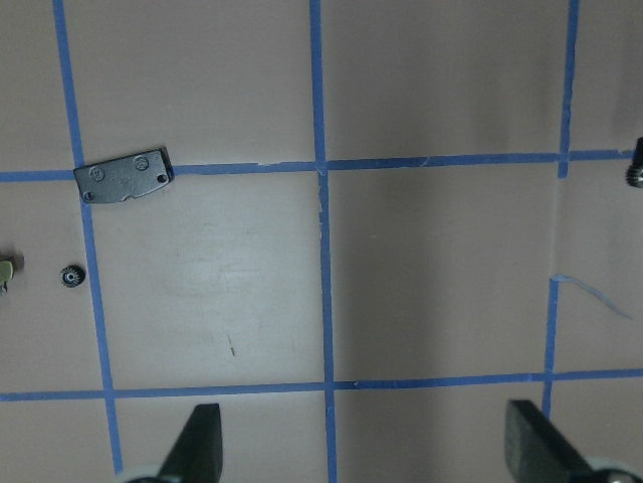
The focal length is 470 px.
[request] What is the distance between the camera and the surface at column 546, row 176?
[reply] 464 millimetres.
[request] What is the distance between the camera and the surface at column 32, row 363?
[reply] 502 millimetres.
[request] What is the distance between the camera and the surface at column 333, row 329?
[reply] 499 millimetres.
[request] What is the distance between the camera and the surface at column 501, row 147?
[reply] 456 millimetres.
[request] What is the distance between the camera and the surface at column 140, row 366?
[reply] 504 millimetres.
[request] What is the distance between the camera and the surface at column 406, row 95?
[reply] 440 millimetres.
